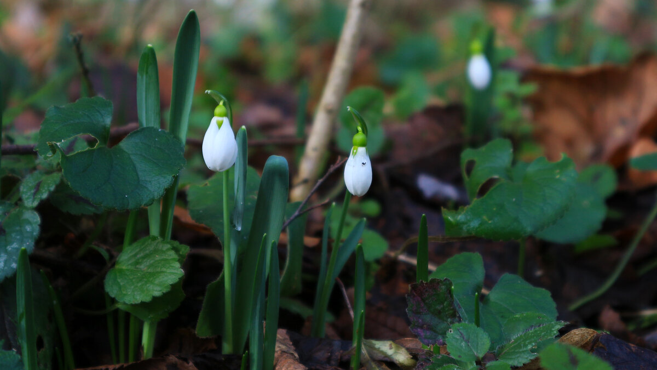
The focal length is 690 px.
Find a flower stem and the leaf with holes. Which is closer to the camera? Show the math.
Flower stem: pixel (227, 271), depth: about 27.6 cm
Leaf with holes: pixel (516, 201), depth: about 31.2 cm
Compare the depths: 27.6 < 31.2
Closer: flower stem
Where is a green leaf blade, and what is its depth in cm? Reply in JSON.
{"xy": [148, 89], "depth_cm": 28.1}
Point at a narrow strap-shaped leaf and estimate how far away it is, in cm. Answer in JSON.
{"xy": [260, 226], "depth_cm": 28.0}
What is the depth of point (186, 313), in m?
0.330
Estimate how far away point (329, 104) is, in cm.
43.9
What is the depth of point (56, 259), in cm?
30.9
